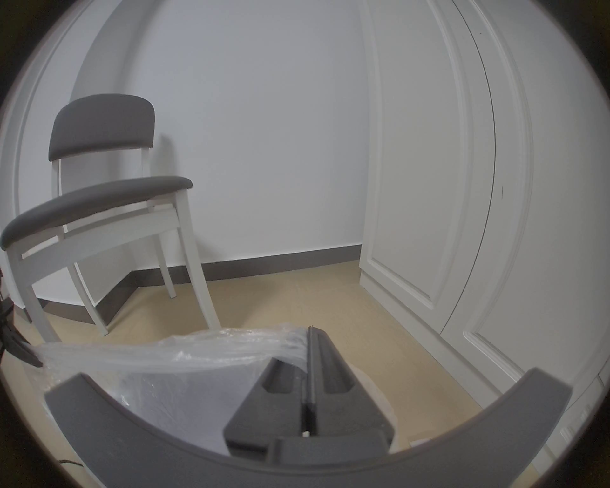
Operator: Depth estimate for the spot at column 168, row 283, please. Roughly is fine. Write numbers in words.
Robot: five hundred thirty-nine millimetres
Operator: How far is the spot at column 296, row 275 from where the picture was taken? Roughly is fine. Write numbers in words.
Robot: seven hundred sixty-nine millimetres
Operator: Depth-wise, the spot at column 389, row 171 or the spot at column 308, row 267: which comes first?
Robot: the spot at column 389, row 171
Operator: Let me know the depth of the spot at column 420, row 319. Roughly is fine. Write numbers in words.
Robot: three hundred eighty-one millimetres
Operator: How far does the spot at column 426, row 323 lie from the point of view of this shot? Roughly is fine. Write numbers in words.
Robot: three hundred fifty-five millimetres
